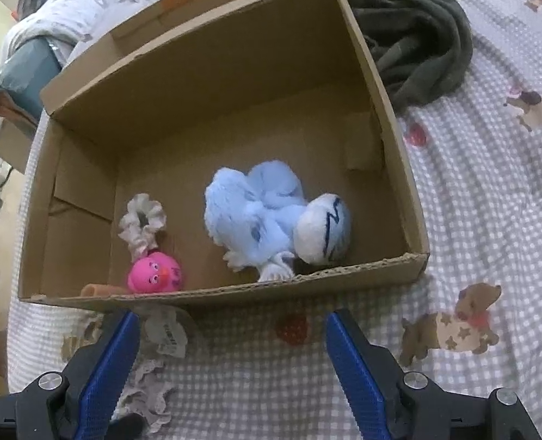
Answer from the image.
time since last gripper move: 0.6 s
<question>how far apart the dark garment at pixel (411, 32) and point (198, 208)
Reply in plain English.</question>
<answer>They're about 253 mm apart.</answer>
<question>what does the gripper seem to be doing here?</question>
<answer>sorting items into or out of a box</answer>
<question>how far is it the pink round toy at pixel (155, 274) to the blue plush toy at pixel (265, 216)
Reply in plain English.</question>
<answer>Roughly 106 mm in a straight line.</answer>
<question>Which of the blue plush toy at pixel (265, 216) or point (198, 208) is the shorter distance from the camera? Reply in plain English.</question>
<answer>The blue plush toy at pixel (265, 216) sits closer.</answer>
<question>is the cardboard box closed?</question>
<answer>no, it's open</answer>
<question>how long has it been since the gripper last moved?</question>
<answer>it's been 0.6 s since the gripper last moved.</answer>
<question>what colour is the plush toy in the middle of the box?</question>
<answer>light blue and white</answer>
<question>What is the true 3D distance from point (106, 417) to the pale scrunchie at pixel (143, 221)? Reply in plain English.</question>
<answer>Looks like 236 mm.</answer>
